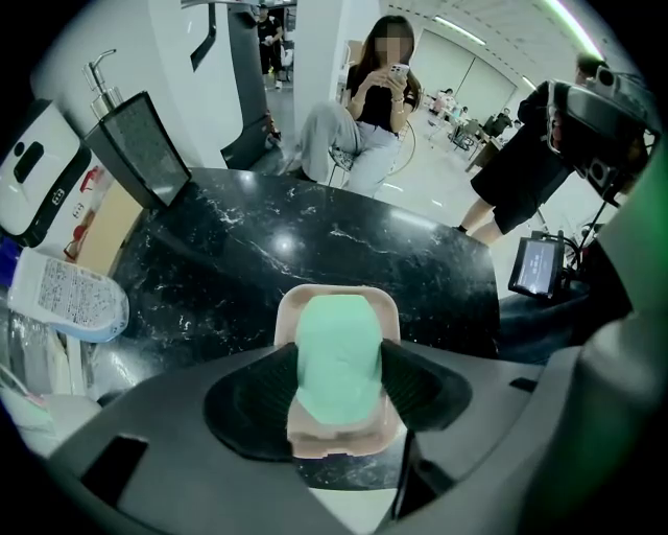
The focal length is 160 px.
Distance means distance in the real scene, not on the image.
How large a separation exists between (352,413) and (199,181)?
282 millimetres

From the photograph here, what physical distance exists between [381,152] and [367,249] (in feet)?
2.850

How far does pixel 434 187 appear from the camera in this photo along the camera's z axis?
1.745 m

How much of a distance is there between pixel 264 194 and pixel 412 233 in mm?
166

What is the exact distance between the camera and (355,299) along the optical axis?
0.100 metres

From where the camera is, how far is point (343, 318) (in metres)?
0.092

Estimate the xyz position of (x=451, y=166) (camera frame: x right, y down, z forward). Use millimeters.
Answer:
(1952, -1696, 2061)

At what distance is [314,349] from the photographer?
8.5 centimetres

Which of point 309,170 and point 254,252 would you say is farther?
point 309,170

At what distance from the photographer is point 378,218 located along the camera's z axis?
16.0 centimetres

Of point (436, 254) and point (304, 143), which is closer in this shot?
point (436, 254)

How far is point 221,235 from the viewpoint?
12.9cm

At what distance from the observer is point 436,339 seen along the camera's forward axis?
12.0cm

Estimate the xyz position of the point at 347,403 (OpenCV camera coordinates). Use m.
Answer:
(0.006, 0.080, 0.074)

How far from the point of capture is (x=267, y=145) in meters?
0.924

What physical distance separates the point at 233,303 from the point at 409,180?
2178 mm

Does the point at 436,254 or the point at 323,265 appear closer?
the point at 323,265

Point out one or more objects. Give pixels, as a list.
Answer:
- white bottle (68, 297)
- pale pink soap dish (337, 436)
